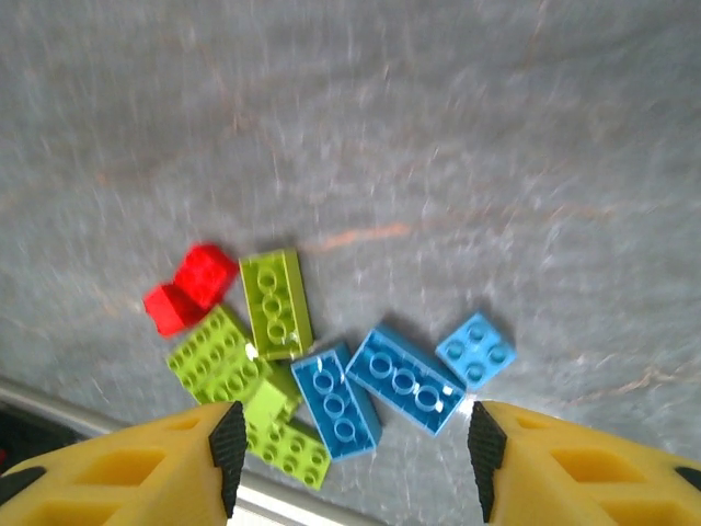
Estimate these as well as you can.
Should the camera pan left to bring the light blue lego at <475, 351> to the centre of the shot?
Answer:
No
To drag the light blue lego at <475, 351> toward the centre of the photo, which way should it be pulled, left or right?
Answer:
Left
